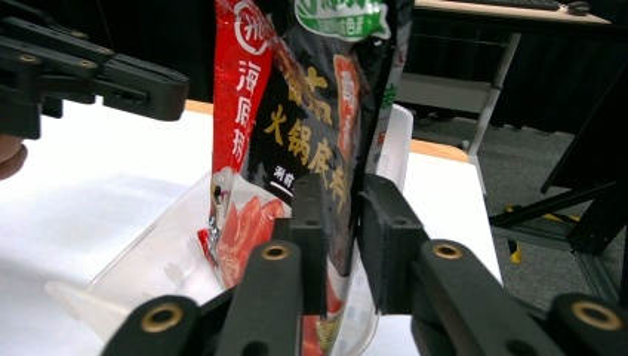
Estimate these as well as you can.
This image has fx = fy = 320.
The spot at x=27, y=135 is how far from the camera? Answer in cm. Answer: 16.7
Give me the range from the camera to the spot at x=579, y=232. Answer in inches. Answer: 48.3
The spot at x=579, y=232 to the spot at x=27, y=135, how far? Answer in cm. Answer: 159.7
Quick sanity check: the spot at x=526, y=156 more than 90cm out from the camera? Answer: yes
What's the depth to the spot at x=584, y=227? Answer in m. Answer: 1.208
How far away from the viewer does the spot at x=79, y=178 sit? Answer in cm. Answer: 32.2
